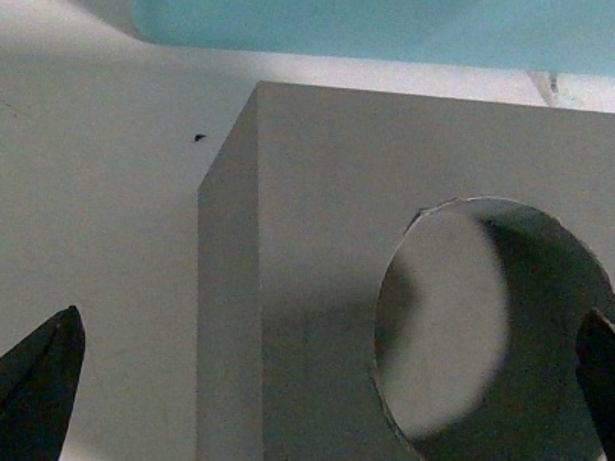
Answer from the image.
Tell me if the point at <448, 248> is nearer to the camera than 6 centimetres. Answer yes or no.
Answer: no
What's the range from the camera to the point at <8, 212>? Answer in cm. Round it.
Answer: Its depth is about 16 centimetres.
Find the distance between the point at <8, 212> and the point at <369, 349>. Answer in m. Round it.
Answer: Somewhere around 0.11 metres.
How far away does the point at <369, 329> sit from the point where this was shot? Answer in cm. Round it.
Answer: About 10 centimetres.
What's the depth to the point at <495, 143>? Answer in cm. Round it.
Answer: The point at <495, 143> sits about 12 centimetres away.
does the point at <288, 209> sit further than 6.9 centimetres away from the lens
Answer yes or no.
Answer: yes
